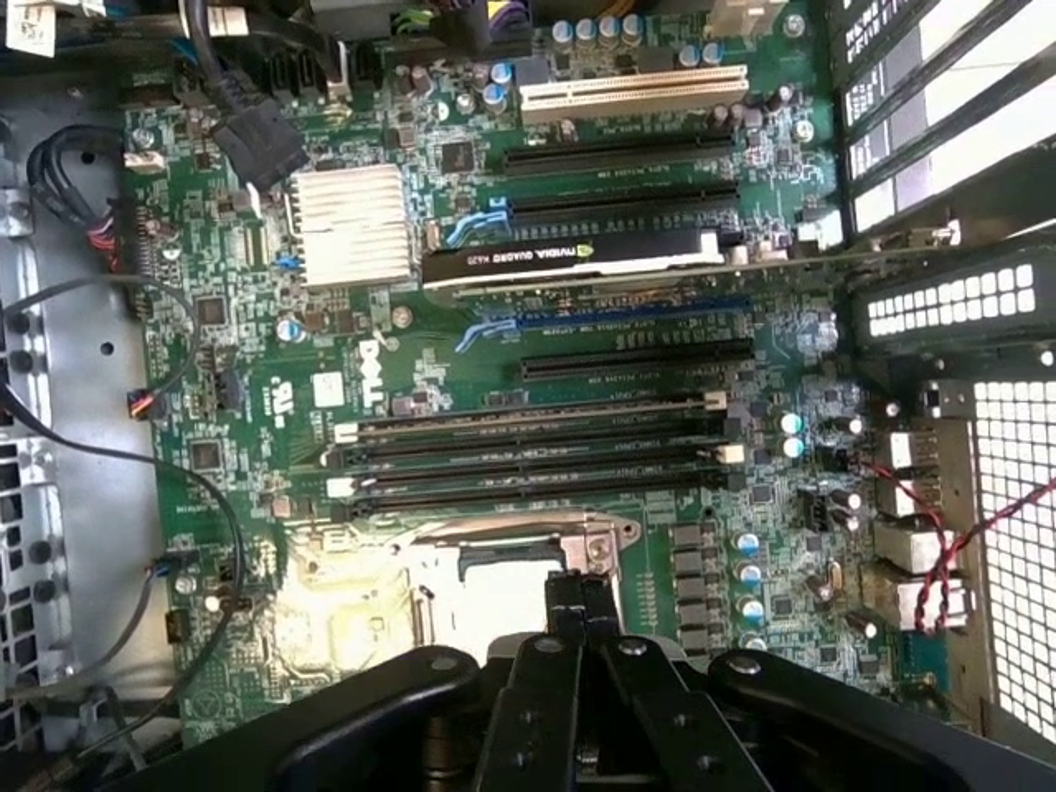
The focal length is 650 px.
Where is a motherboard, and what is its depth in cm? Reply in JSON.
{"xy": [522, 337], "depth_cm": 26.0}
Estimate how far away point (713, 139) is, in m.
0.247
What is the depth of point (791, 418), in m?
0.250
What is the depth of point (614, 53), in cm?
25.4
